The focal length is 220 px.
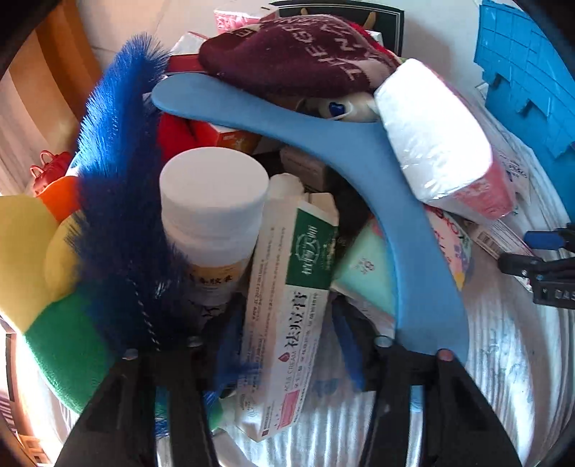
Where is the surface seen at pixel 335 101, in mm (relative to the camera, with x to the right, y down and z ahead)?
(34, -97, 130)

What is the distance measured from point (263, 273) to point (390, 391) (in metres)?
0.066

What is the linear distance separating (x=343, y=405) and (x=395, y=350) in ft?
0.273

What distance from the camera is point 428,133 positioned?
90 millimetres

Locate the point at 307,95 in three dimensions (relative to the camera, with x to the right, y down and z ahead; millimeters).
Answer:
(14, -99, 127)

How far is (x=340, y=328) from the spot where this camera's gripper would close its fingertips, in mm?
44

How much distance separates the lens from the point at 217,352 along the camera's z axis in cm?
6.8

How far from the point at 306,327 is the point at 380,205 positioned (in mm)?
67

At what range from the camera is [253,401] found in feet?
0.280

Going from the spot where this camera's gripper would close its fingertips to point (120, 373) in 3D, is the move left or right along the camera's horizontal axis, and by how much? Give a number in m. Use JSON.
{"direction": "left", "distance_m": 0.055}

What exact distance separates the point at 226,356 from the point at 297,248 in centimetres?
5.2

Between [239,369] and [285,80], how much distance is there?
0.169 metres

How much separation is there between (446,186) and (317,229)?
0.070m

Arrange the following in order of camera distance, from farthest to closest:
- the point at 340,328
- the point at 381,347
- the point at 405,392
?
1. the point at 340,328
2. the point at 381,347
3. the point at 405,392

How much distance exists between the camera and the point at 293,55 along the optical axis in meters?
0.117

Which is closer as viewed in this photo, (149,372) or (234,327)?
(149,372)

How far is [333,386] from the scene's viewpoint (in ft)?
0.394

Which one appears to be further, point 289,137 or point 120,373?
point 289,137

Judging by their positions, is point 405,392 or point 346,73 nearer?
point 405,392

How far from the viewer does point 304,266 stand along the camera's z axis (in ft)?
0.302

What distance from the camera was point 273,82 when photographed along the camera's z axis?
12.1 cm

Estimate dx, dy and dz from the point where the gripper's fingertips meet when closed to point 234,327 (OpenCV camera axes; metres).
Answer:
(-0.022, 0.002, -0.043)

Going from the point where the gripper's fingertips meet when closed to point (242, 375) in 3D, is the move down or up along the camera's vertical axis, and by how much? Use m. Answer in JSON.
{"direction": "down", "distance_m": 0.028}

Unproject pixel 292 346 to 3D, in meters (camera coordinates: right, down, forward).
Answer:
(0.003, 0.046, 0.091)

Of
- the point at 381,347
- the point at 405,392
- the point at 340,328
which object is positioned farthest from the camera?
the point at 340,328

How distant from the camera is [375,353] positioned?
6.8cm

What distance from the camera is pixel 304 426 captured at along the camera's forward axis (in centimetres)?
10.9
